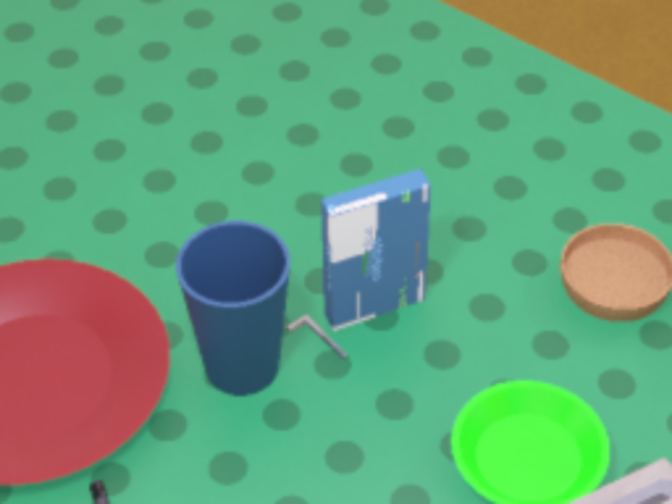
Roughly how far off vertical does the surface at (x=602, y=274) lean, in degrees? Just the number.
90
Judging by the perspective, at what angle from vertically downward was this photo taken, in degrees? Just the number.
42
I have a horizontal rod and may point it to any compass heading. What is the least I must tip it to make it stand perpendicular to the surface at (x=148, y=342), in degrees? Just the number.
73
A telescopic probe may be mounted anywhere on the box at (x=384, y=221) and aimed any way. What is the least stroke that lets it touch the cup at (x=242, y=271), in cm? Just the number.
3
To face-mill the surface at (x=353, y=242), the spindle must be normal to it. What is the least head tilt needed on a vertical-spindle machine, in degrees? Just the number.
90
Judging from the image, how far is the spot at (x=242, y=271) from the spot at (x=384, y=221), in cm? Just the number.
10
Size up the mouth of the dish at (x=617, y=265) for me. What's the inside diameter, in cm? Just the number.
8
